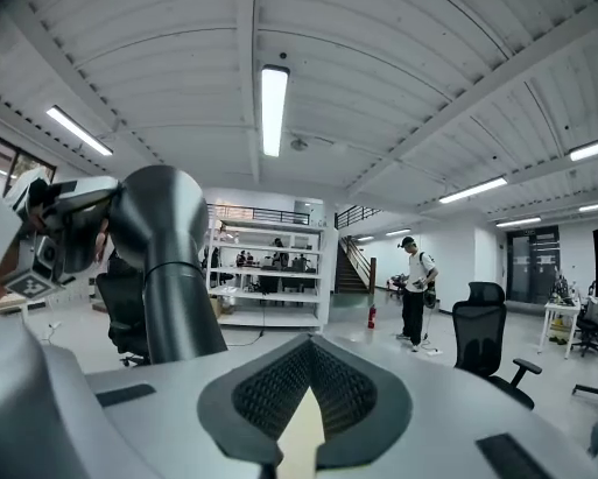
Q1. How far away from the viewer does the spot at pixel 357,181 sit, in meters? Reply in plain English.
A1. It's about 3.34 m away.

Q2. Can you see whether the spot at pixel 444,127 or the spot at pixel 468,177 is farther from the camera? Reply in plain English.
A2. The spot at pixel 468,177, it's more distant.

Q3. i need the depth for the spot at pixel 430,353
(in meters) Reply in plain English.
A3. It's 1.97 m away.

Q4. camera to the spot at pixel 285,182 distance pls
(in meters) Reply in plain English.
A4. About 3.63 m from the camera.

